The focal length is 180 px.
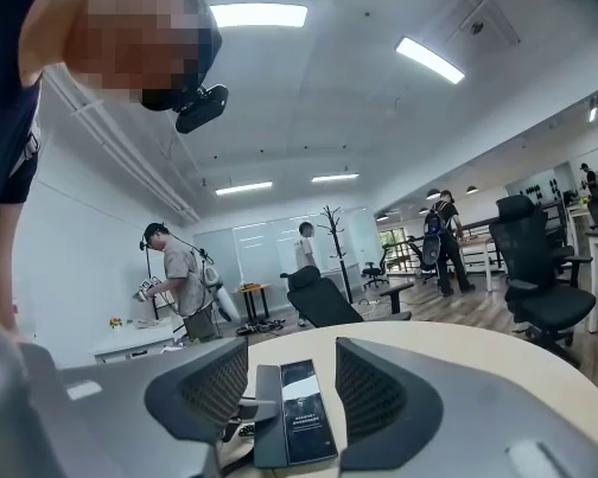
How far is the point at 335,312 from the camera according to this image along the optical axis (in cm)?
112.8

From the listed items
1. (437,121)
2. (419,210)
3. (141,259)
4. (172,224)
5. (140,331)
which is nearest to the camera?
(140,331)

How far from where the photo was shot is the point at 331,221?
2416 mm

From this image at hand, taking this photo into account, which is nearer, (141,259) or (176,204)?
(141,259)

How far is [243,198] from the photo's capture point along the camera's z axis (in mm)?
4768

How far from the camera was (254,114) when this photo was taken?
281.2 cm

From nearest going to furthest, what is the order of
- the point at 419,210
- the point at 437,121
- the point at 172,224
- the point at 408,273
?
the point at 437,121, the point at 172,224, the point at 408,273, the point at 419,210

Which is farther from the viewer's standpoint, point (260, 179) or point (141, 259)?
point (260, 179)

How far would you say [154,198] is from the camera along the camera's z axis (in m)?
3.100

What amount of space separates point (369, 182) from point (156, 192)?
18.168 feet

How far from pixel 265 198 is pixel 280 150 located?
1.416 meters

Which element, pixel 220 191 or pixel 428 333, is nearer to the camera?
pixel 428 333

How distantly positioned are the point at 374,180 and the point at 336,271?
312.2cm

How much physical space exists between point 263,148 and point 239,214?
181.0 centimetres

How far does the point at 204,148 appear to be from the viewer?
3.251m

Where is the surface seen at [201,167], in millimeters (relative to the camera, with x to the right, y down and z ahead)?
(-2211, -1653, 3659)

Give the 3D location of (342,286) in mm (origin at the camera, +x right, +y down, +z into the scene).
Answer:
(1211, 1312, 4801)

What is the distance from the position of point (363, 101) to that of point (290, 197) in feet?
9.849

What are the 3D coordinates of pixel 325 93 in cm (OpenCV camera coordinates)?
(46.9, -252.2, 263.6)

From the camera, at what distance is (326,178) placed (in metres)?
3.997

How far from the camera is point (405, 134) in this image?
371.1 centimetres

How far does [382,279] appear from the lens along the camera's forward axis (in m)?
4.704

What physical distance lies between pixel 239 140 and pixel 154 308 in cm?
337.3
